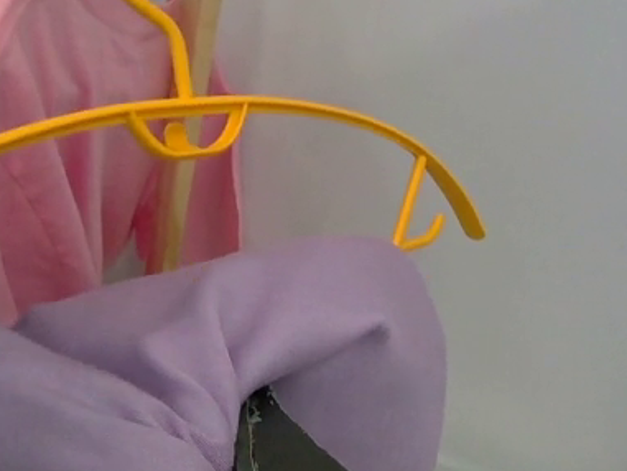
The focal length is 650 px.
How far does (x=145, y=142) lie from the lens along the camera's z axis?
0.916ft

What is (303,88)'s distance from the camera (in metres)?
0.648

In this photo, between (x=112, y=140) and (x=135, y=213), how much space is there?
145mm

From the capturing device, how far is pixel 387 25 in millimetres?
606

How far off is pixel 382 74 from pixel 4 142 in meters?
0.449

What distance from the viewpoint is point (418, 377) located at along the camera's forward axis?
15.6 cm

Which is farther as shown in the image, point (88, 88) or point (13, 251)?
point (88, 88)

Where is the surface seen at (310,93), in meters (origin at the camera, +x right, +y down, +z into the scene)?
(-0.005, -0.139, 0.649)

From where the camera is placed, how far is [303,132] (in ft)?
2.196

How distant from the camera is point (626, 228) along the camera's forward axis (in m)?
0.649

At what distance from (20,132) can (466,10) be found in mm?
453

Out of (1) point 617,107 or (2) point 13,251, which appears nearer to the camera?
(2) point 13,251

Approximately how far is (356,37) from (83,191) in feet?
1.022

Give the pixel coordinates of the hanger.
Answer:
(209, 119)

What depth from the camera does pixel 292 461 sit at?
3.32 inches

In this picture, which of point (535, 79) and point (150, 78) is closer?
point (150, 78)

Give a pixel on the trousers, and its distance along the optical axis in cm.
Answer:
(160, 374), 10.9 cm

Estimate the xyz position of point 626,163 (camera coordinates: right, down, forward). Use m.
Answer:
(0.281, -0.064, 0.621)

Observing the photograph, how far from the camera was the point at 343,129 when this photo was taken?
25.96 inches
